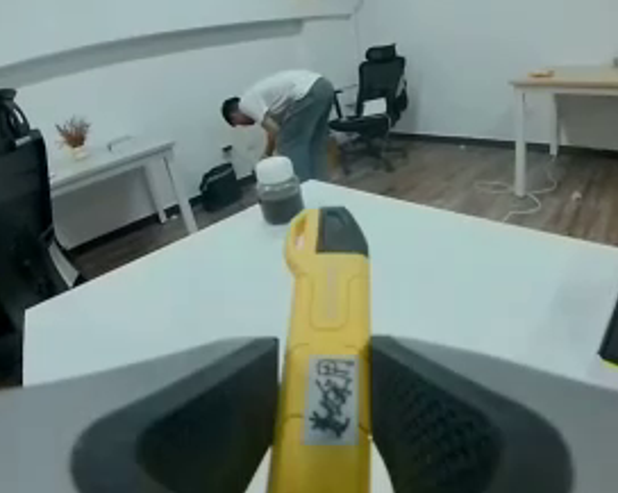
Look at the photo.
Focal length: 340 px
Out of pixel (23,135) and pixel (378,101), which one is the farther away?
It's pixel (378,101).
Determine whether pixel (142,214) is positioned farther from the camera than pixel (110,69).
Yes.
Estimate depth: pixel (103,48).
1.99 meters from the camera.
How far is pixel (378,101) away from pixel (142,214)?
Approximately 2.20 meters.
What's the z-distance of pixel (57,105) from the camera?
1.97 meters or so.
